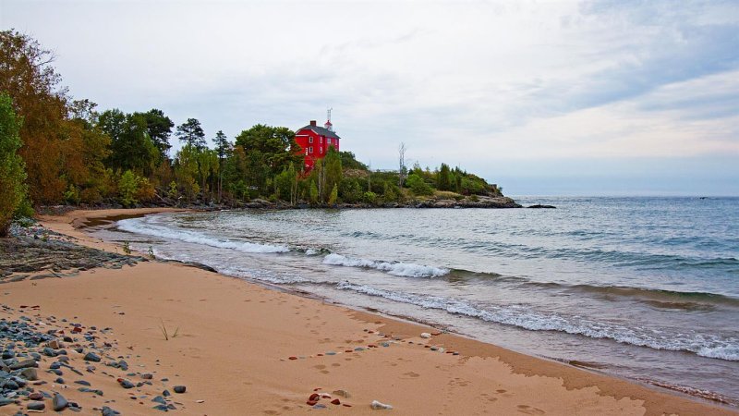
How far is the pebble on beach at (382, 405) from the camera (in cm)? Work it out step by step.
Opposite edges: (370, 405), (392, 406)
Real size: about 23.1 cm
Size in pixels = sqrt((392 - 370)^2 + (406 - 405)^2) = 22 px
Focal length: about 480 px
Distance = focal length * real size / size in pixels = 480 * 23.1 / 22 = 504.0 cm
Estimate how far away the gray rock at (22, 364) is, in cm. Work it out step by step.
Opposite edges: (9, 366), (38, 364)
Real size: about 25.2 cm
Size in pixels = sqrt((38 - 9)^2 + (366 - 364)^2) = 29 px
Distance = focal length * real size / size in pixels = 480 * 25.2 / 29 = 417.1 cm
